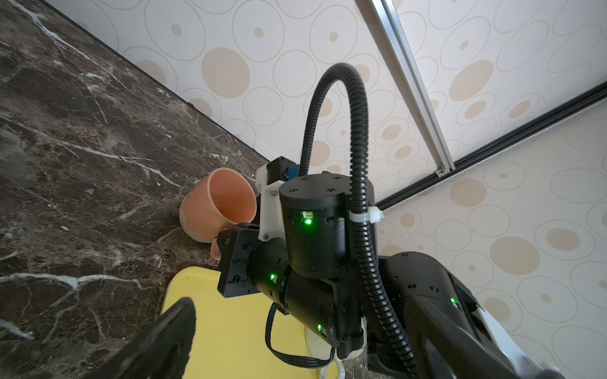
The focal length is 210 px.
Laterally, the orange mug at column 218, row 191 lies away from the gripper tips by 14 cm to the left.
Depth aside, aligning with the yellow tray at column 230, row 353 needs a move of 10 cm to the left and 24 cm down.
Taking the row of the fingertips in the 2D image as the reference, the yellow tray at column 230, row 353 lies below it.
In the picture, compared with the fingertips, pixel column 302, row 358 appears lower.
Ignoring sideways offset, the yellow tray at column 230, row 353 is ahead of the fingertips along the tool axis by 11 cm.
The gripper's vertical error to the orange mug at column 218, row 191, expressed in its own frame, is 8 cm down.
